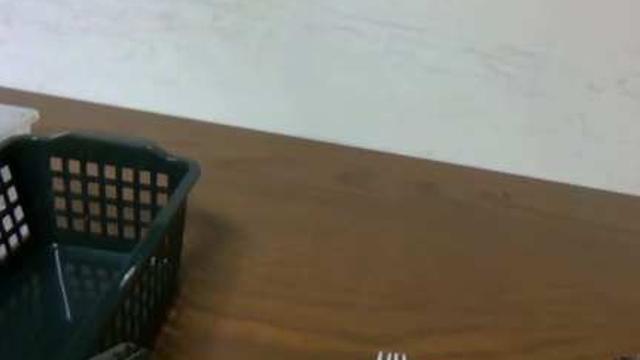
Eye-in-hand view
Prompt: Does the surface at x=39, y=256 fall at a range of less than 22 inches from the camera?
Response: yes

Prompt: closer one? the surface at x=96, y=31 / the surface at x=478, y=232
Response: the surface at x=478, y=232

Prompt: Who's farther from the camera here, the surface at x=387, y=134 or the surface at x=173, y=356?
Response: the surface at x=387, y=134

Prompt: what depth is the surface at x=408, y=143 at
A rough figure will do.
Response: 24 inches

